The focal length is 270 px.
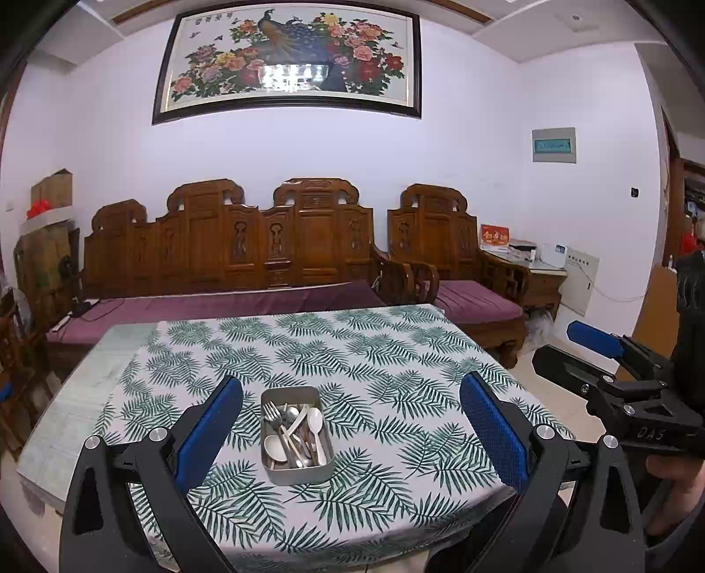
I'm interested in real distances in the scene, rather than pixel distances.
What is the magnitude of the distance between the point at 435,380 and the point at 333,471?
376mm

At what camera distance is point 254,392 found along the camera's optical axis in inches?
23.43

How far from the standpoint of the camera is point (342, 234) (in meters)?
1.64

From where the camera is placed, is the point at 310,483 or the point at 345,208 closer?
the point at 310,483

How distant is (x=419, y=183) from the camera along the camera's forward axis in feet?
5.55

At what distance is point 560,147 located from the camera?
1.38 m

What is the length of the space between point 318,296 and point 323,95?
4.174 feet

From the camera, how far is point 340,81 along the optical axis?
132.4 centimetres

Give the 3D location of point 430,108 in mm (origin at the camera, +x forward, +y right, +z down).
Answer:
(1502, 553, -1349)

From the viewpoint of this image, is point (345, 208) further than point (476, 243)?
No

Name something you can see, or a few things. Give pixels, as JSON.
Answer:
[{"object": "painting", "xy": [287, 62]}]

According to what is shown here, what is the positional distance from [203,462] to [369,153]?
179.8 centimetres

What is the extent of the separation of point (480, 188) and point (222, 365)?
79.91 inches

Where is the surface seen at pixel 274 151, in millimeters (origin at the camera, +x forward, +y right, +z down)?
(1433, -473, -908)

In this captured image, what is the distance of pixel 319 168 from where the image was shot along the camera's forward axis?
1.53m

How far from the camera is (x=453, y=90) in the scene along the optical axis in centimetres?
146.7

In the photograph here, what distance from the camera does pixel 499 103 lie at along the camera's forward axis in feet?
5.07

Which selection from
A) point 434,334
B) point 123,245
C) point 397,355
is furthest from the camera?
point 123,245
